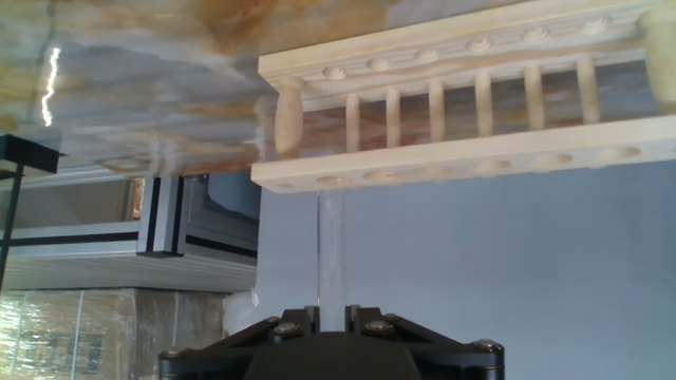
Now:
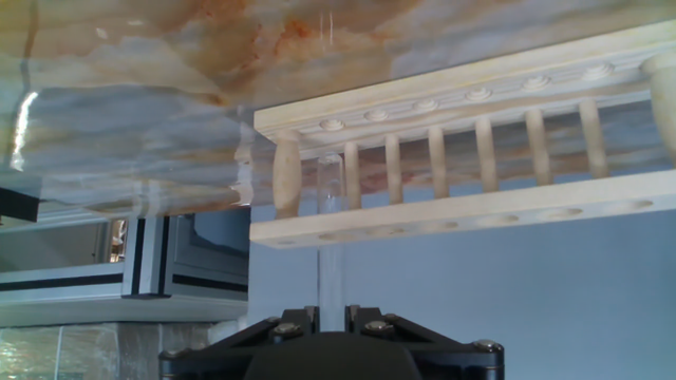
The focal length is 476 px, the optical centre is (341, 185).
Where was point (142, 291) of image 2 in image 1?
[155, 249]
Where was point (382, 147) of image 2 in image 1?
[383, 100]
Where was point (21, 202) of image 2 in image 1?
[42, 152]
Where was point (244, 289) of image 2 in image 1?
[254, 254]
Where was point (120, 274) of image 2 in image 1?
[136, 233]
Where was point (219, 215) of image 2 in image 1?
[231, 181]
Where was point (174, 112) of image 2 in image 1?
[184, 61]
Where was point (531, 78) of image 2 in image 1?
[531, 30]
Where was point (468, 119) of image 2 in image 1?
[468, 73]
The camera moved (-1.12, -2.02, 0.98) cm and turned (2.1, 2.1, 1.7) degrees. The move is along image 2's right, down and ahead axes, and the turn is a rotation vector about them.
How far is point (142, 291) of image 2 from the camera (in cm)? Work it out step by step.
In image 1: (155, 249)
Lens distortion: small
Without the rotation = (155, 249) rotated by (-2.1, -2.1, -1.7) degrees = (136, 274)
Parallax in y = 274 - 291 = -17 px
Pixels from centre = 274 - 185 = 89 px
Depth = (focal length · move down - pixels from centre · move ahead) / parallax = (476 · (-2.02) - 89 · 0.98) / (-17) = (-961.52 - 87.22) / (-17) = -1048.74 / (-17) = 61.7 cm
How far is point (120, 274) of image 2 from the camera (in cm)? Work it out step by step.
In image 1: (136, 233)
Lens distortion: small
Without the rotation = (136, 233) rotated by (-2.1, -2.1, -1.7) degrees = (116, 258)
Parallax in y = 258 - 274 = -16 px
Pixels from centre = 258 - 185 = 73 px
Depth = (focal length · move down - pixels from centre · move ahead) / parallax = (476 · (-2.02) - 73 · 0.98) / (-16) = (-961.52 - 71.54) / (-16) = -1033.06 / (-16) = 64.6 cm
